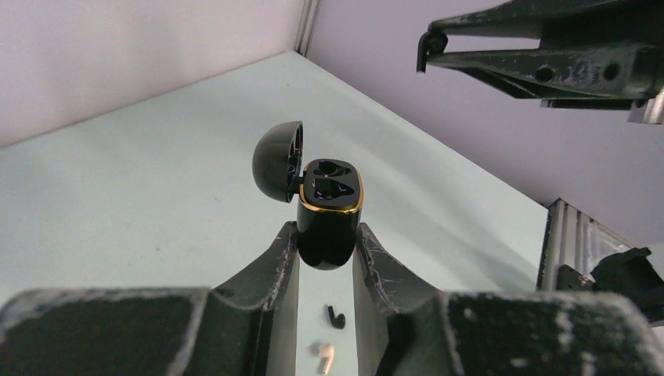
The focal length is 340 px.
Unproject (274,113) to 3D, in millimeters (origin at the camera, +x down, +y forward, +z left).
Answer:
(-144, 653, 116)

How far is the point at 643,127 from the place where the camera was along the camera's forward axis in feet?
2.00

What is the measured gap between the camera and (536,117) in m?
0.69

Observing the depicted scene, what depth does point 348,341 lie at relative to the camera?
396mm

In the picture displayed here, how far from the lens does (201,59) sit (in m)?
0.64

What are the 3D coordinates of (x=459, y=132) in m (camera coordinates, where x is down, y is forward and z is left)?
(-0.132, 0.798, -0.296)

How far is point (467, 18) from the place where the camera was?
0.683 feet

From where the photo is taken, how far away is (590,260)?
637mm

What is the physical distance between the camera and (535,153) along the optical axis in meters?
0.73

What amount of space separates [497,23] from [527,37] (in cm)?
3.1

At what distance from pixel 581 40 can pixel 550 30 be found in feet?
0.06

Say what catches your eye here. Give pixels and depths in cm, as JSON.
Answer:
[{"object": "black charging case", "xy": [329, 205], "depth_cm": 11.5}]

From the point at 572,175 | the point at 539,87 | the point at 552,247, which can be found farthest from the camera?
the point at 572,175

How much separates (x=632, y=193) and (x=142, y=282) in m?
0.87

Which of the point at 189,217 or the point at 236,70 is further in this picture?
the point at 236,70

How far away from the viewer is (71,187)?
1.391ft

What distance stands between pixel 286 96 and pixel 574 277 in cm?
63.1

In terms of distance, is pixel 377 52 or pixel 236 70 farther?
pixel 377 52
